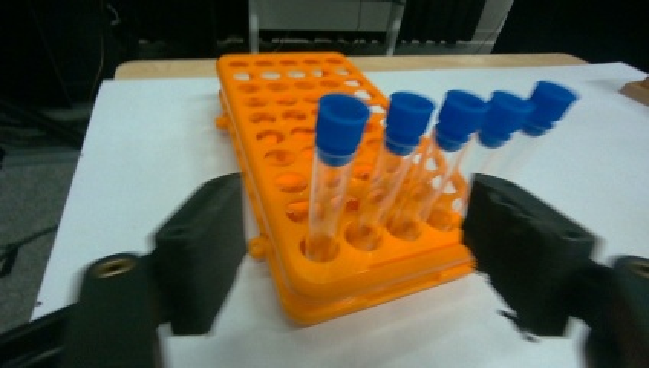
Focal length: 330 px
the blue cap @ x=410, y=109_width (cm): 1.3
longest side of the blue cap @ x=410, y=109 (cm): 2.0
